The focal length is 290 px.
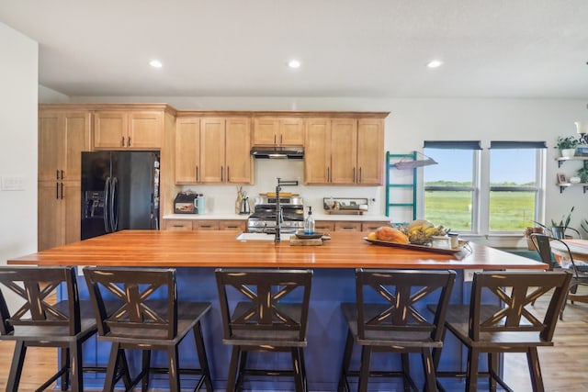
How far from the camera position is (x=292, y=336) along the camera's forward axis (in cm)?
136

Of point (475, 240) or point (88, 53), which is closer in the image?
point (88, 53)

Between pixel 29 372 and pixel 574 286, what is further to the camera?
pixel 574 286

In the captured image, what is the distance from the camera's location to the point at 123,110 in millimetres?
3875

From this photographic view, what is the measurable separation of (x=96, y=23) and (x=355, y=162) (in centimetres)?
323

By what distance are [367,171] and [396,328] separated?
3023mm

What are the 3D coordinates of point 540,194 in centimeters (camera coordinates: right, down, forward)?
(392, -3, 458)

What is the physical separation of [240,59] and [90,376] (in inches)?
120

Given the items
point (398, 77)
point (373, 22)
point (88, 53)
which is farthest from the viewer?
point (398, 77)

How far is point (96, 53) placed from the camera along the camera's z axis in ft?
9.95

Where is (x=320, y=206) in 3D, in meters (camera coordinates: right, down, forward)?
(0.41, 0.16, 4.50)

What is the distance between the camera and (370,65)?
10.7 ft

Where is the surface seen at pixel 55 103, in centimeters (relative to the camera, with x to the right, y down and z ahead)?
(-327, -127, 396)

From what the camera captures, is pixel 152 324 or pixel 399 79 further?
pixel 399 79

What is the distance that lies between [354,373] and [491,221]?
13.4ft

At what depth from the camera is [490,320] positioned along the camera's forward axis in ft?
4.48

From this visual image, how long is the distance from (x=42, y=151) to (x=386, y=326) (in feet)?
15.4

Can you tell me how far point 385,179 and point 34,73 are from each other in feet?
14.4

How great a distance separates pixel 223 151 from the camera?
416cm

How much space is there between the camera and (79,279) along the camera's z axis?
1.84 metres

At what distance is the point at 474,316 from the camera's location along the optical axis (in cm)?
135

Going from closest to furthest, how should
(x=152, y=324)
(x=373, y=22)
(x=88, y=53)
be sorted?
(x=152, y=324) < (x=373, y=22) < (x=88, y=53)

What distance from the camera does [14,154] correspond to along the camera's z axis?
8.71 ft
